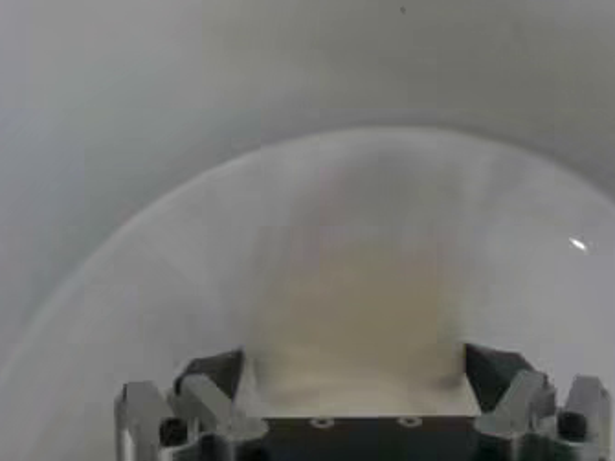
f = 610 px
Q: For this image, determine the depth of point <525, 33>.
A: 25.6 cm
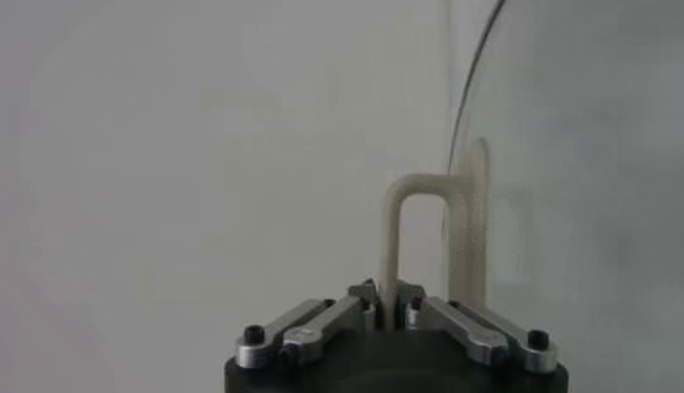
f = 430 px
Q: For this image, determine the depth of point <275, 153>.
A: 51.6 cm
